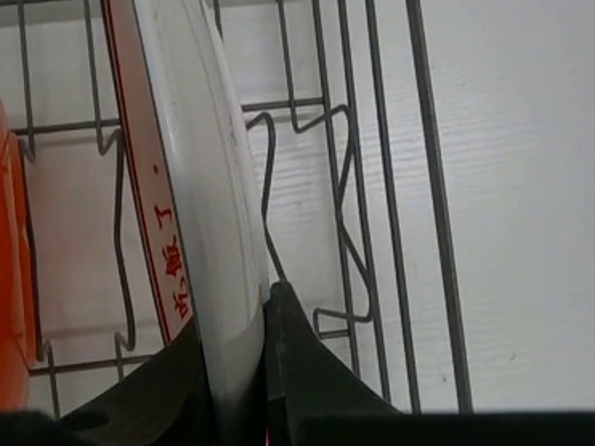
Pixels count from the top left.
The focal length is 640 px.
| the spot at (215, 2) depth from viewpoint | 313 millimeters |
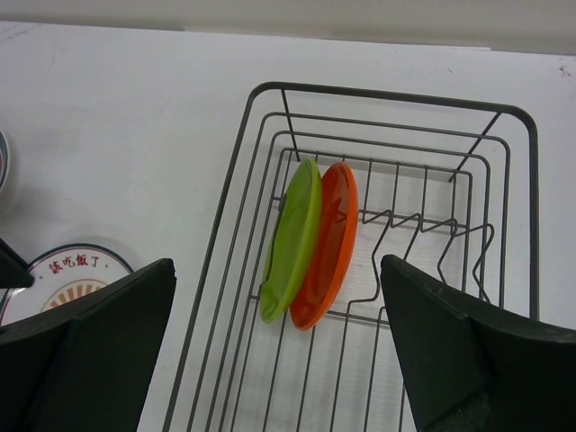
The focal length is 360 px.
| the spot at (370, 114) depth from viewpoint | 435 millimeters |
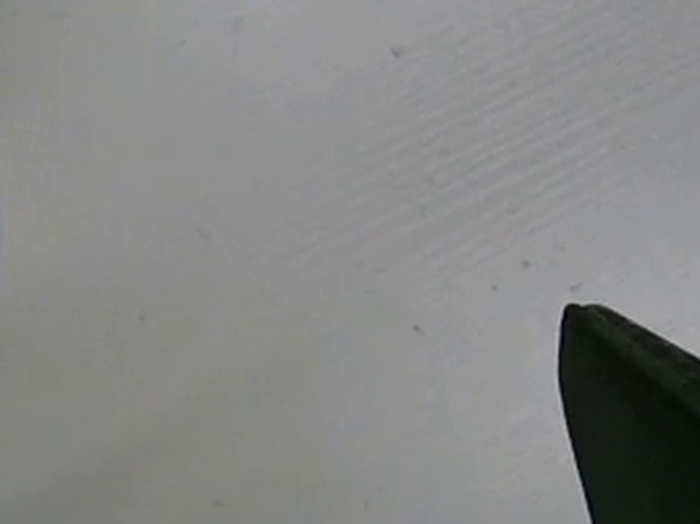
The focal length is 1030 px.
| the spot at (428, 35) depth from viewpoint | 339 millimeters |
